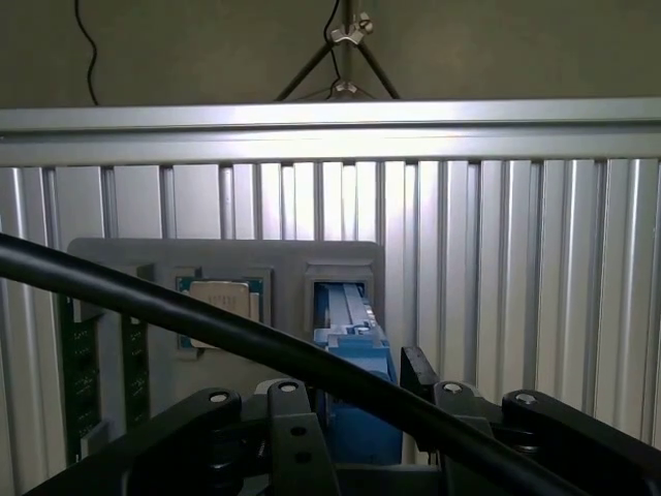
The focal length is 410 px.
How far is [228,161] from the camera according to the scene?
0.868 ft

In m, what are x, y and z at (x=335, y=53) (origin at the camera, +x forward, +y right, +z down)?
(0.830, 0.010, -0.409)

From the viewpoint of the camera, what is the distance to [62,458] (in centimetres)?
28.6

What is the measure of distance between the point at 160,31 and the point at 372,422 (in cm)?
126.1

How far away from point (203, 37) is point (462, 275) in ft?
3.598

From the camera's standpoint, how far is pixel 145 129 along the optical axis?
0.863 feet

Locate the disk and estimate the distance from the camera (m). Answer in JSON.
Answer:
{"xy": [362, 439], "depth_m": 0.103}

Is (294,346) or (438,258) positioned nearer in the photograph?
(294,346)

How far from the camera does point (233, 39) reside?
1.084 meters

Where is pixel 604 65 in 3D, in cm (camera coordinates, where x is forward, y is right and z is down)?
(109.6, 74.9, -51.0)

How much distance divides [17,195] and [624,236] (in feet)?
1.322

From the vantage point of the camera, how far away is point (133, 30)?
1.084m

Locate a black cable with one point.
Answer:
(208, 323)

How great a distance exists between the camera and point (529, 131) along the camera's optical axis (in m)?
0.259

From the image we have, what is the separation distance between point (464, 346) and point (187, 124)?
233 mm

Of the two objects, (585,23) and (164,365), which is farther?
(585,23)

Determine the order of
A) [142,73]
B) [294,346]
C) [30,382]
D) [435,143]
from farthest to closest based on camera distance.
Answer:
[142,73], [30,382], [435,143], [294,346]

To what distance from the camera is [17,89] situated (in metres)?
1.103

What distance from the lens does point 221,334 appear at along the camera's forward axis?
0.074m
